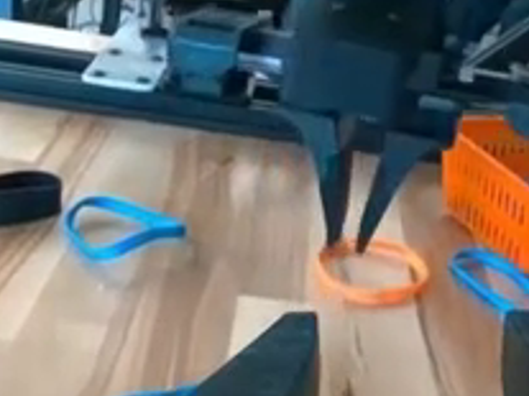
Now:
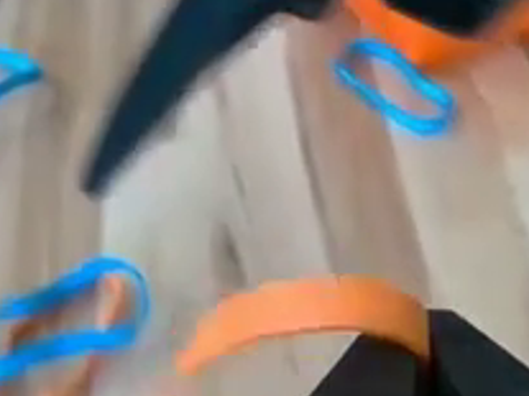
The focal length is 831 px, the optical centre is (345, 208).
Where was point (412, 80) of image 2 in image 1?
[525, 287]
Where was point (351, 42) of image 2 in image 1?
[466, 249]
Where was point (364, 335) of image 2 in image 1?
on the gripper
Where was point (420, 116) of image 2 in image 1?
out of view
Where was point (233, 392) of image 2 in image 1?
out of view
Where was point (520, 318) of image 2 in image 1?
out of view
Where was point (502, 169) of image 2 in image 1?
out of view
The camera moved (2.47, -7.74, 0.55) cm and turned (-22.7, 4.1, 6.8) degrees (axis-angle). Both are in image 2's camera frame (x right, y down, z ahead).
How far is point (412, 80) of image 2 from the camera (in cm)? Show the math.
Match in image 1: (525, 287)
Lens distortion: small
With the camera's turn undone = (525, 287) rotated by (22.7, -4.1, -6.8) degrees = (458, -68)
Parallax in y = -68 - 80 = -148 px
Pixels from centre = -68 - 208 = -276 px
Depth = (focal length * move down - pixels from centre * move ahead) / parallax = (831 * (-7.74) - (-276) * 0.55) / (-148) = (-6431.94 - (-151.8)) / (-148) = -6280.14 / (-148) = 42.4 cm
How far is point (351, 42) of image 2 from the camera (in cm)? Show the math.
Match in image 1: (466, 249)
Lens distortion: small
With the camera's turn undone = (466, 249) rotated by (22.7, -4.1, -6.8) degrees = (395, -103)
Parallax in y = -103 - 42 = -145 px
Pixels from centre = -103 - 208 = -311 px
Depth = (focal length * move down - pixels from centre * move ahead) / parallax = (831 * (-7.74) - (-311) * 0.55) / (-145) = (-6431.94 - (-171.05)) / (-145) = -6260.89 / (-145) = 43.2 cm
